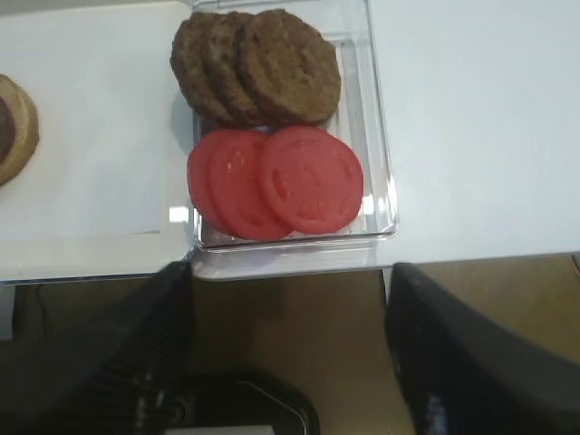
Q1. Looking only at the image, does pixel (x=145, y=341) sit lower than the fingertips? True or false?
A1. True.

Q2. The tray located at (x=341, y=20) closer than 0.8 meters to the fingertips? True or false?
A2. True.

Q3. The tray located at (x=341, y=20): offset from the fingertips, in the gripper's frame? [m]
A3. 0.044 meters right / 0.074 meters up / 0.307 meters forward.

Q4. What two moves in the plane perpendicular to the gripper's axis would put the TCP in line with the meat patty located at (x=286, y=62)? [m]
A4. 0.002 meters left / 0.045 meters up.

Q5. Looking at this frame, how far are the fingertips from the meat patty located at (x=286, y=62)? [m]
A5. 0.231 meters.

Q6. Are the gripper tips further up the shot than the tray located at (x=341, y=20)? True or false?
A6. False.

